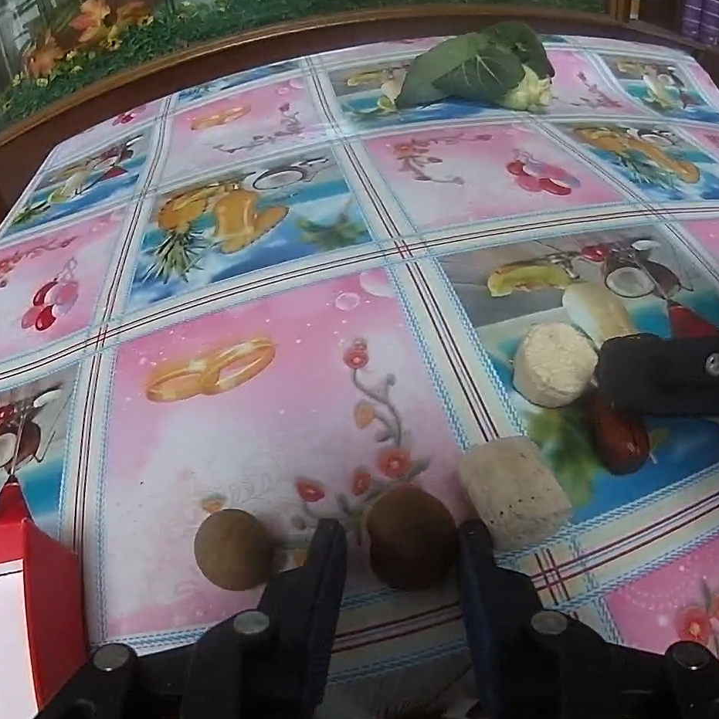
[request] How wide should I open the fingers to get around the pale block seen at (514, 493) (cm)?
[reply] roughly 2 cm
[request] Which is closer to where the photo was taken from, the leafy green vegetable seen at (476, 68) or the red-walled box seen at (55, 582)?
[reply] the red-walled box
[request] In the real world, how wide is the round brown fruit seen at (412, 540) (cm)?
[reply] roughly 2 cm
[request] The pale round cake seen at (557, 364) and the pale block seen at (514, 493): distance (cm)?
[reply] roughly 5 cm
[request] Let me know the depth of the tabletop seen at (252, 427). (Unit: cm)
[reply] roughly 16 cm
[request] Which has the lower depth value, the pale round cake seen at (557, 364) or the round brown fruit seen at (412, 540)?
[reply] the round brown fruit
